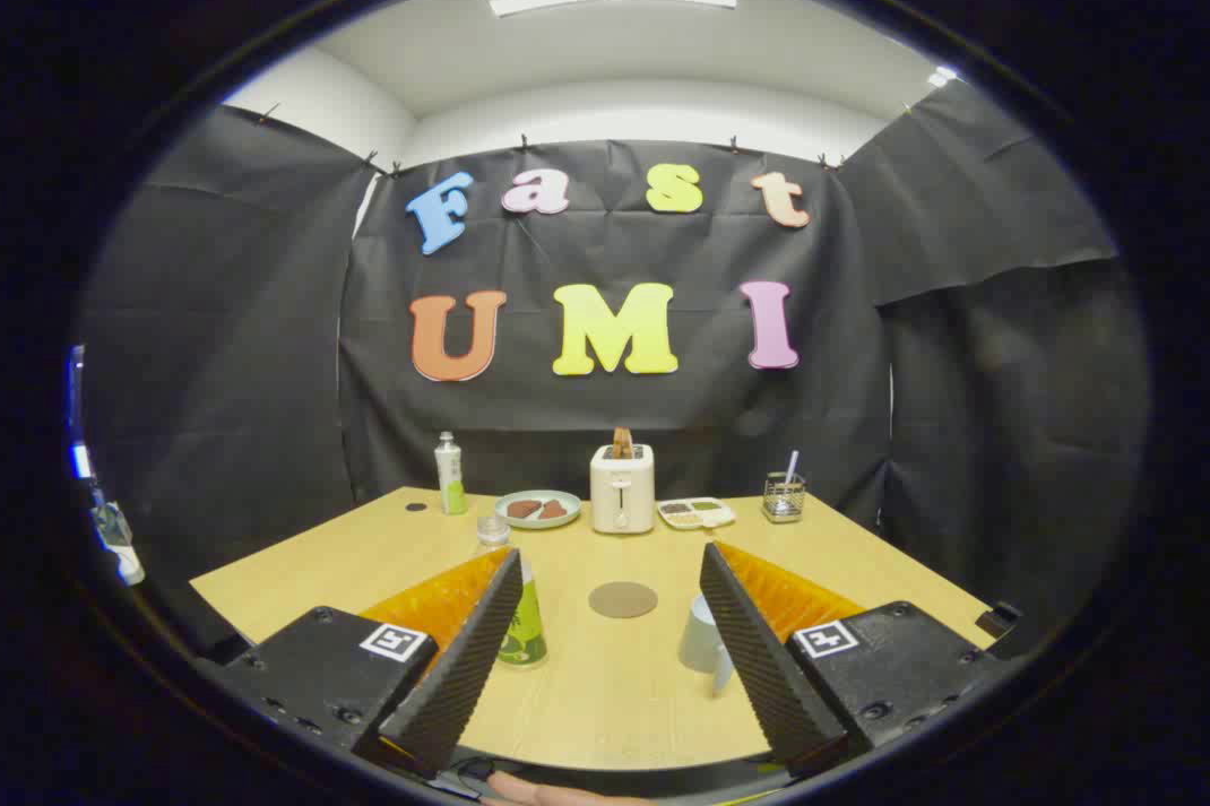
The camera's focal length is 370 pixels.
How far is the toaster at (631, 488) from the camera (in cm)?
67.6
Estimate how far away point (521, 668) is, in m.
0.261
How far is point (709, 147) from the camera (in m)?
1.009
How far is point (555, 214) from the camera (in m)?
0.985
